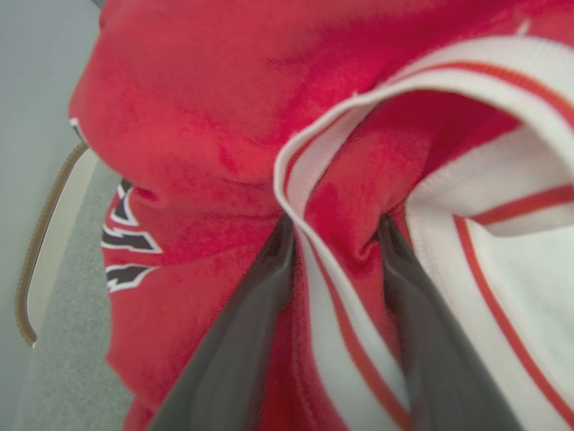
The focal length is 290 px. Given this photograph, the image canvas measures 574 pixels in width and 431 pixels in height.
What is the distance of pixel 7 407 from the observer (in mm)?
429

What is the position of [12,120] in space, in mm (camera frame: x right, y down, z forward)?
(-345, -120, 386)

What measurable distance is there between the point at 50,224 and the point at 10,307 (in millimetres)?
120

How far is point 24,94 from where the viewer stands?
0.393m

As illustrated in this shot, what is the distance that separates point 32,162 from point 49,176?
2.9cm

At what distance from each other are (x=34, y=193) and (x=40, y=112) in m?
0.110

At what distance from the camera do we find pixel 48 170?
439 millimetres

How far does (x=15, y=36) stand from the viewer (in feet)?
1.208

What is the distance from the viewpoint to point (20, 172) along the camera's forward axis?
0.407 m

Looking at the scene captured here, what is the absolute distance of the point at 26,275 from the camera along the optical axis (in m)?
0.429

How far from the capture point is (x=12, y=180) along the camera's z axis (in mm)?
400

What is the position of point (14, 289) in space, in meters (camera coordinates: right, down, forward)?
(-0.367, 0.100, 0.422)

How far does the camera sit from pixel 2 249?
40.3 centimetres

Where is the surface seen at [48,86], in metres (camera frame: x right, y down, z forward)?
(-0.326, -0.177, 0.416)

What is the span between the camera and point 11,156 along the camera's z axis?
0.394 meters

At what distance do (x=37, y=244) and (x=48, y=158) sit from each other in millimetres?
122
